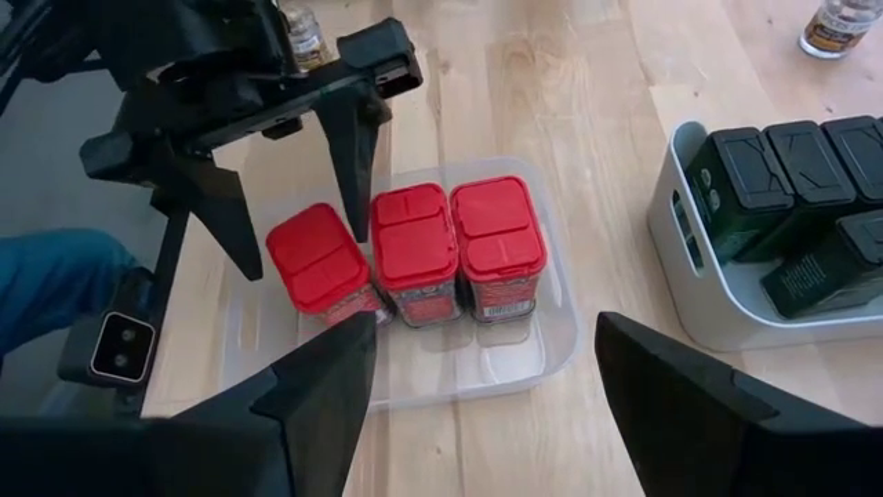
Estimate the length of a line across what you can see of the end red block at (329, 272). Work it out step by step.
Physical size ≈ 4.7 cm
Edges: (288, 293), (364, 256)
Size in pixels = √((364 − 288)² + (293 − 256)²) = 85 px
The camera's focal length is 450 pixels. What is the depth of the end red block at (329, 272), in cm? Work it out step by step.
Distance from the camera = focal length × physical size ÷ size in pixels = 450 × 4.7 ÷ 85 = 24.9 cm
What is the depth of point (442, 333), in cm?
32.2
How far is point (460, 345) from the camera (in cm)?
31.6
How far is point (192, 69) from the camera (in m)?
0.212
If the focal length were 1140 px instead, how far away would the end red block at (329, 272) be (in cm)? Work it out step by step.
Distance from the camera = focal length × physical size ÷ size in pixels = 1140 × 4.7 ÷ 85 = 63.0 cm
